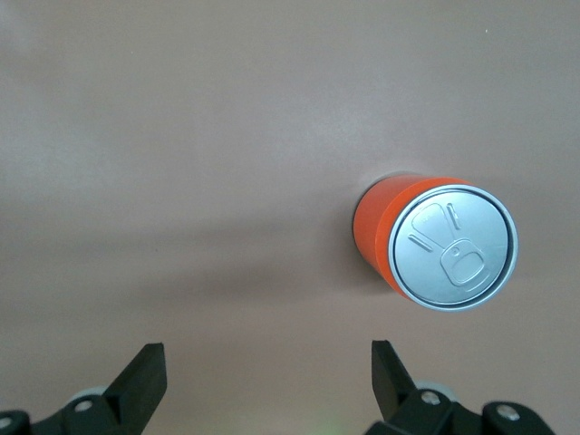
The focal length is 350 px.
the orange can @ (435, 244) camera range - 437 mm
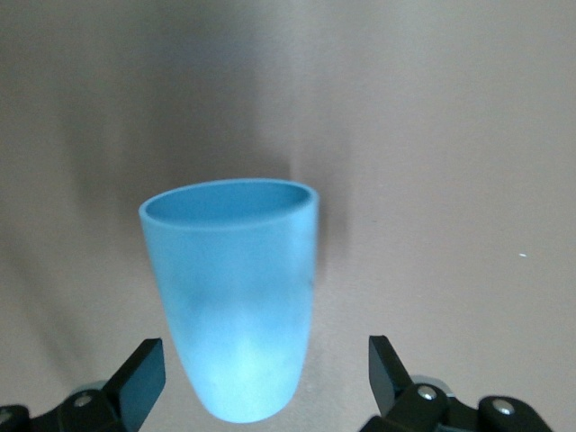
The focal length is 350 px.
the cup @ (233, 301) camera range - 134 mm
